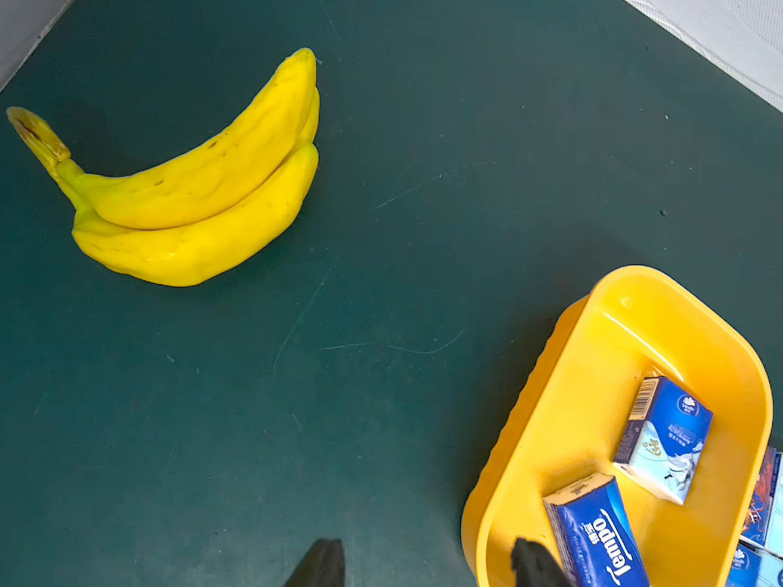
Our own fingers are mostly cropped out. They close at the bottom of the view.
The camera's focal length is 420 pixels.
By how much should the gripper move forward to bring its tips level with the bananas @ x=198, y=185?
=> 0.180 meters
Checking alignment with the bananas @ x=198, y=185: does the arm go left or right?
=> left
